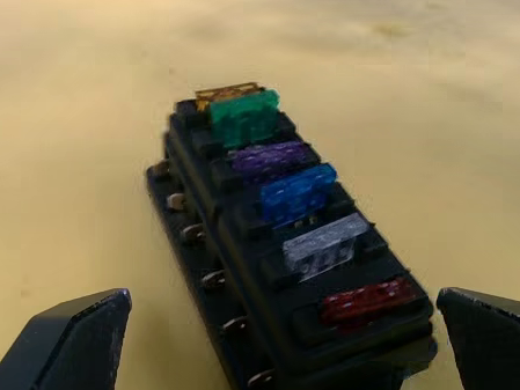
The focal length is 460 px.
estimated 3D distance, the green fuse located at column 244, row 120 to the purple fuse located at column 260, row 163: 0.020 m
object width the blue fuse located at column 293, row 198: 0.011 m
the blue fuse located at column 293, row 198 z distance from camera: 0.116 m
